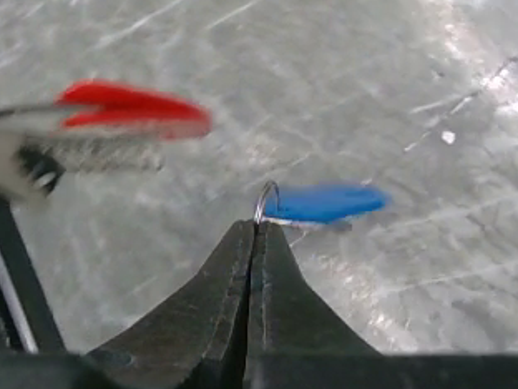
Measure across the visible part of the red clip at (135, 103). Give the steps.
True size ≈ 1.4 cm
Endpoints: (132, 128), (137, 88)
Size in pixels = √((137 − 132)² + (128 − 88)²) = 40 px
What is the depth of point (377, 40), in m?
0.341
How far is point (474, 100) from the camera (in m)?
0.310
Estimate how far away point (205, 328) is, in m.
0.086
